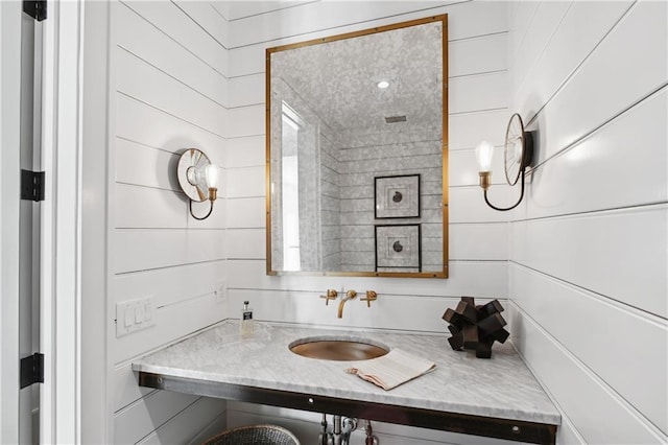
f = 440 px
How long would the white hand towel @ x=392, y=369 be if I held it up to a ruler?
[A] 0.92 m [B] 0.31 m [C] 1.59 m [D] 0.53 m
[B]
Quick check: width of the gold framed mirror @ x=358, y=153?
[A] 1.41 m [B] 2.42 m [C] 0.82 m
[C]
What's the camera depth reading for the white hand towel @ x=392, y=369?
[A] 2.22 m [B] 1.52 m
[B]
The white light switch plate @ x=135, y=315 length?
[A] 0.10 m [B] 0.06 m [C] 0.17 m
[C]
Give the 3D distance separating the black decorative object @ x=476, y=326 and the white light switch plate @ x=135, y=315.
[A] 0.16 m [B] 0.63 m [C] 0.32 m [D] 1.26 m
[D]
